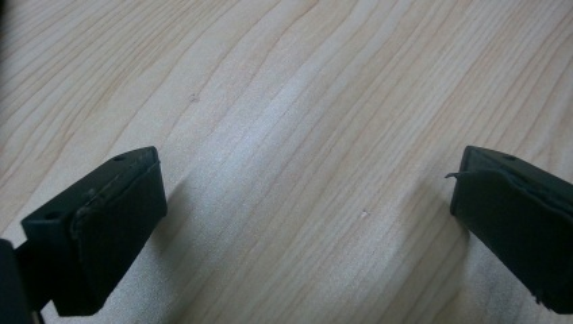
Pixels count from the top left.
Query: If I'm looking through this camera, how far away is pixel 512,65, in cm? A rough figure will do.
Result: Maybe 12 centimetres.
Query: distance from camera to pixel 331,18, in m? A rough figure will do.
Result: Roughly 0.13 metres.
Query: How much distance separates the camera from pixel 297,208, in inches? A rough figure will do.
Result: It's roughly 4 inches from the lens.
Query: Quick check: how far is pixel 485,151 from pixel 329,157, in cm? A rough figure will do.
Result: It comes to 5 centimetres.
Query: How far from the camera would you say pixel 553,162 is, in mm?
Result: Looks like 102 millimetres.
